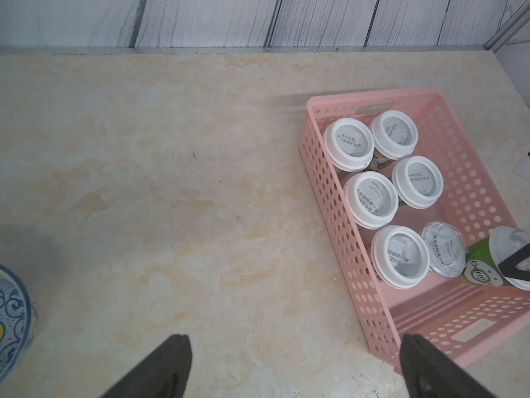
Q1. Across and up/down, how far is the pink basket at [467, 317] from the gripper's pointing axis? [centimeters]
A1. right 24.8 centimeters, down 17.5 centimeters

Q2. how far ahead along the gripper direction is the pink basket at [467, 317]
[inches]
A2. 6.0 inches

